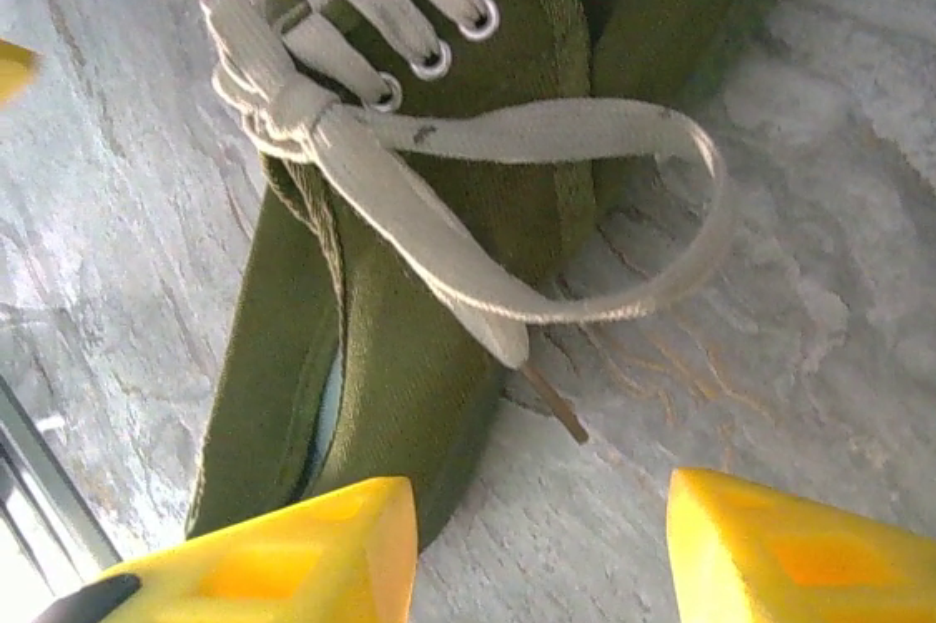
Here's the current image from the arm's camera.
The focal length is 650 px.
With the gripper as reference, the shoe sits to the left.
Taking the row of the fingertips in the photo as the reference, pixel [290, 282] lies above it.
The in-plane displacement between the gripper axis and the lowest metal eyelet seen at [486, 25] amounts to 9 millimetres to the left and 61 millimetres up.
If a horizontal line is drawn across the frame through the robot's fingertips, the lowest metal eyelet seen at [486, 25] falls above it.
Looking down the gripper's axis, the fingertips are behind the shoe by 46 millimetres.
